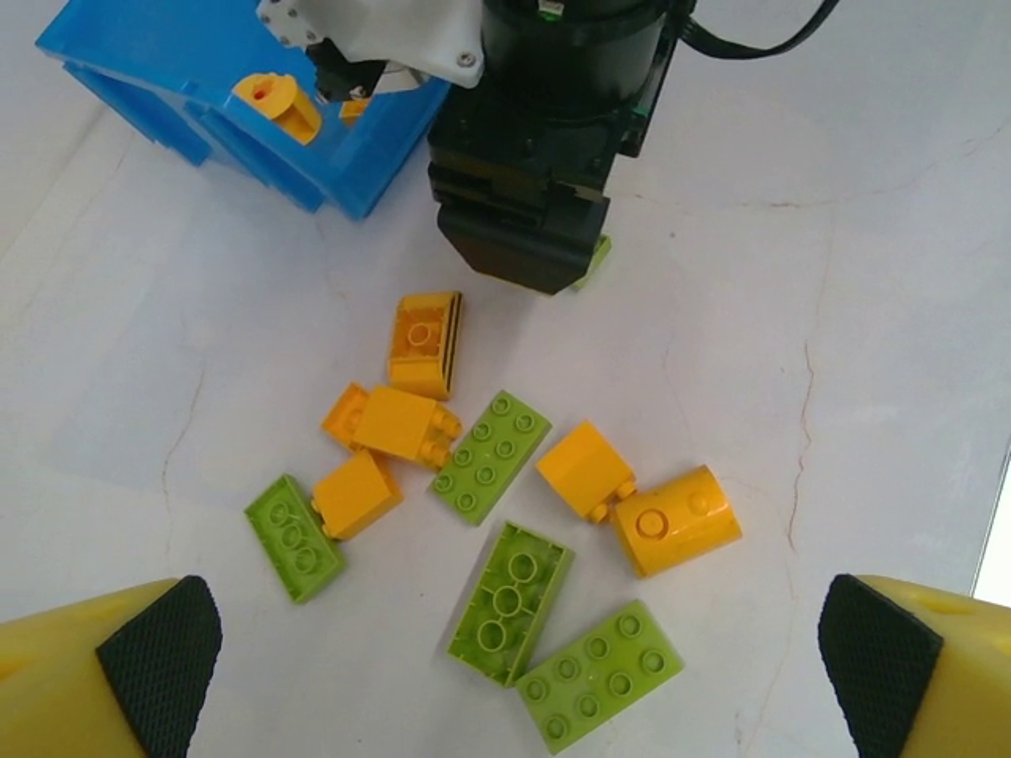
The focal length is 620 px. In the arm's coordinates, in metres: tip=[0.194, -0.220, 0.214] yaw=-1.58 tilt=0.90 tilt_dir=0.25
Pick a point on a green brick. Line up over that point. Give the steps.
Green brick: at (623, 659)
Where the gripper would land: (655, 633)
Offset right in the image ≈ -0.014 m
Offset up in the image ≈ -0.009 m
Image right, in the arm's axes = (cos(yaw), sin(yaw)) = (cos(-1.58), sin(-1.58)) = (-0.009, -1.000)
Image up, in the arm's axes = (-sin(yaw), cos(yaw)) = (1.000, -0.009)
Move = offset right * image right + offset up * image up = -0.014 * (-0.009, -1.000) + (-0.009) * (1.000, -0.009) = (-0.009, 0.014) m
Goal = tip + move = (0.194, -0.220) + (-0.009, 0.014) = (0.185, -0.206) m
Length of the move = sqrt((-0.009)^2 + 0.014^2) = 0.017 m
Lined up to begin with (within 0.02 m)? 0.017 < 0.02, so yes
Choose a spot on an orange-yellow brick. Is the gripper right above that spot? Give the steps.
Orange-yellow brick: at (683, 520)
Where the gripper would land: (655, 633)
Offset right in the image ≈ 0.017 m
Offset up in the image ≈ 0.043 m
Image right, in the arm's axes = (cos(yaw), sin(yaw)) = (cos(-1.58), sin(-1.58)) = (-0.009, -1.000)
Image up, in the arm's axes = (-sin(yaw), cos(yaw)) = (1.000, -0.009)
Move = offset right * image right + offset up * image up = 0.017 * (-0.009, -1.000) + 0.043 * (1.000, -0.009) = (0.043, -0.017) m
Goal = tip + move = (0.194, -0.220) + (0.043, -0.017) = (0.237, -0.237) m
Length of the move = sqrt(0.043^2 + (-0.017)^2) = 0.046 m
Lined up (within 0.02 m)? 0.046 >= 0.02, so no
